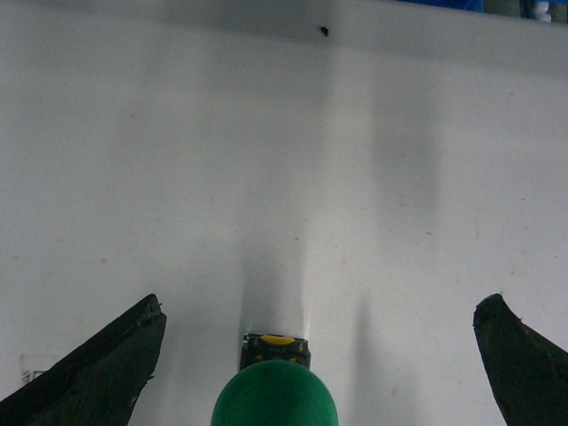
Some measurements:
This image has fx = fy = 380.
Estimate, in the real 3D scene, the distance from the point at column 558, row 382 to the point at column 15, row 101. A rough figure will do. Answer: 25 centimetres.
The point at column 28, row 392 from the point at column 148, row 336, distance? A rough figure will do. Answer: 3 centimetres.
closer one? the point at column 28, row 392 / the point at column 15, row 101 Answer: The point at column 28, row 392.
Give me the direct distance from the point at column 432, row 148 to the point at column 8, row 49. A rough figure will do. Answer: 23 centimetres.
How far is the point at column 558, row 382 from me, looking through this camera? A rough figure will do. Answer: 7 centimetres.
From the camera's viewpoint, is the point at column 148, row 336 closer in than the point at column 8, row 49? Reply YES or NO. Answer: YES.
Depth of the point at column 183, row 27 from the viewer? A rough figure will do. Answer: 21 centimetres.
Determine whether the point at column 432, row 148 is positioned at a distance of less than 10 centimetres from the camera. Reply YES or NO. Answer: NO.
